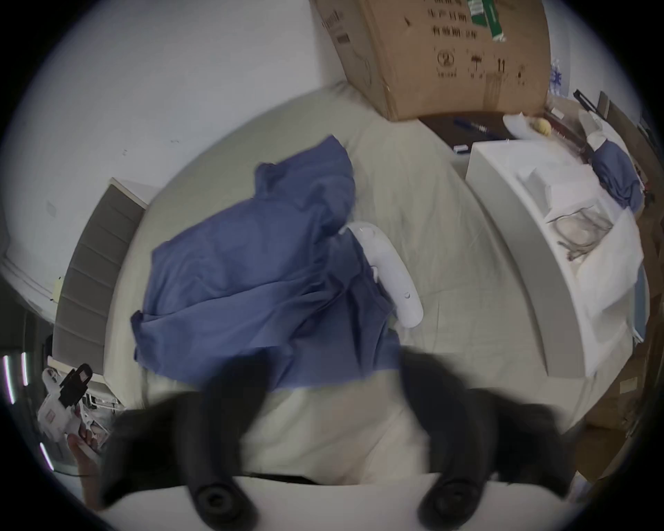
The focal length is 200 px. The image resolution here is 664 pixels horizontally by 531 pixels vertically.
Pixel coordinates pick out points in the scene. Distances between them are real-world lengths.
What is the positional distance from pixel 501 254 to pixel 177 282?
542 millimetres

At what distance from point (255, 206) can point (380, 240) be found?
0.738 ft

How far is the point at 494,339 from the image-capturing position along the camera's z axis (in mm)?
145

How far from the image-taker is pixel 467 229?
20.0cm

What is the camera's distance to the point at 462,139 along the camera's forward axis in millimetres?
259

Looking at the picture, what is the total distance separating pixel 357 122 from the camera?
1.232 ft

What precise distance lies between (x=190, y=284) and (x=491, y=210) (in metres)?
0.488

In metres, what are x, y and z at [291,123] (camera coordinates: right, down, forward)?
(-0.123, -0.431, 0.490)

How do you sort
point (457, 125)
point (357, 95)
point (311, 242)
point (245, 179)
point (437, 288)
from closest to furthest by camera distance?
point (437, 288)
point (311, 242)
point (457, 125)
point (245, 179)
point (357, 95)

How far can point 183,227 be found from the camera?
44.5 cm

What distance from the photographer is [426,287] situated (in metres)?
0.193

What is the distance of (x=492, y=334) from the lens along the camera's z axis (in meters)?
0.148

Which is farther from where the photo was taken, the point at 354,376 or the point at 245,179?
the point at 245,179

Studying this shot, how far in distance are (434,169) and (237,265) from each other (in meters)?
0.338

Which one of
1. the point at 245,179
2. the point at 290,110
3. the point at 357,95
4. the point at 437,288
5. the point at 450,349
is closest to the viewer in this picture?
the point at 450,349

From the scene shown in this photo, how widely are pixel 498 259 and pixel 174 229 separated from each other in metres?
0.738

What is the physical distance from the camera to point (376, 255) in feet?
0.662

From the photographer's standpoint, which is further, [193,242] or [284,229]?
[193,242]

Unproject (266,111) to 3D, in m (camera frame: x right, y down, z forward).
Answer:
(-0.301, -0.707, 0.690)

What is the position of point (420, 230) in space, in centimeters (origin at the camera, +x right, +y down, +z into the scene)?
(10.7, -4.3, 22.1)

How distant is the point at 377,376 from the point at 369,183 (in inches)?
10.10

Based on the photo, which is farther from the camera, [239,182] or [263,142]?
[263,142]

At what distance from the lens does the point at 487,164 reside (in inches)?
6.33
